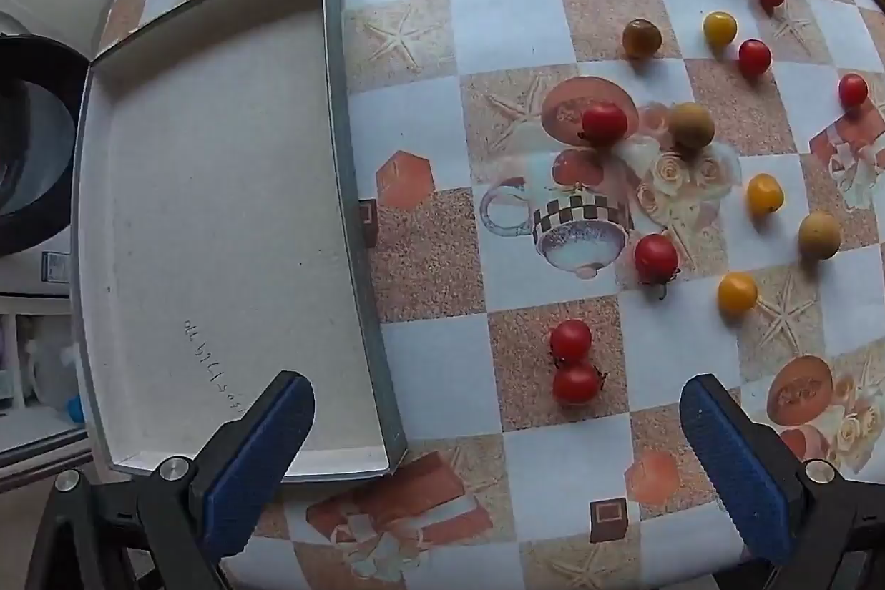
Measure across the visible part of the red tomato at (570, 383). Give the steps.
Real span: about 2.3 cm
Opposite edges: (553, 383), (602, 383)
Apparent span = 602 - 553 = 49 px
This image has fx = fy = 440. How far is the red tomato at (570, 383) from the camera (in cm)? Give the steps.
Depth = focal length * real span / apparent span = 440 * 2.3 / 49 = 20.7 cm
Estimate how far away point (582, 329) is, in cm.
20.2
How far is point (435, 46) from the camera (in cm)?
23.1
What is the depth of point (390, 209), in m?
0.22
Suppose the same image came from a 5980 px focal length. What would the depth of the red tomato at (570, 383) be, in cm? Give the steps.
Depth = focal length * real span / apparent span = 5980 * 2.3 / 49 = 280.7 cm
